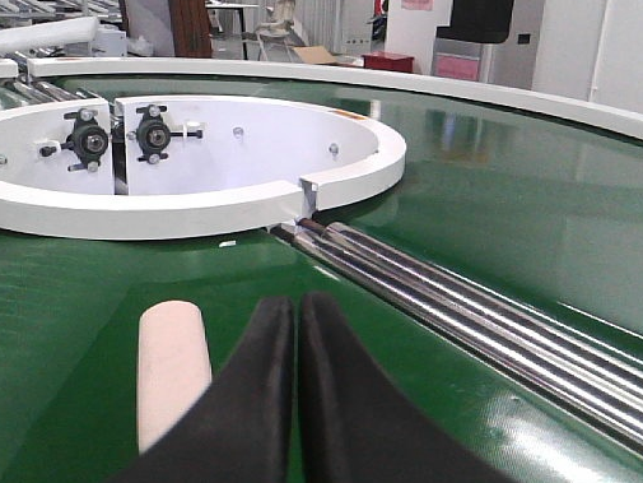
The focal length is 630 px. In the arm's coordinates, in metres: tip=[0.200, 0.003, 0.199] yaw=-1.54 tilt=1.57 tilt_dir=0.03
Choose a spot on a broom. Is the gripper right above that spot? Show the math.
Broom: at (173, 376)
Going straight down, the gripper lands: below the image
Error right in the image ≈ -0.053 m
Error up in the image ≈ 0.170 m
Image right, in the arm's axes = (cos(yaw), sin(yaw)) = (cos(-1.54), sin(-1.54)) = (0.031, -1.000)
Image up, in the arm's axes = (-sin(yaw), cos(yaw)) = (1.000, 0.031)
Move = error right × image right + error up × image up = -0.053 × (0.031, -1.000) + 0.170 × (1.000, 0.031) = (0.168, 0.058) m
Goal = tip + move = (0.200, 0.003) + (0.168, 0.058) = (0.368, 0.061) m
Distance to move = √(0.168² + 0.058²) = 0.178 m
Lined up (within 0.02 m)? 0.178 ≥ 0.02, so no
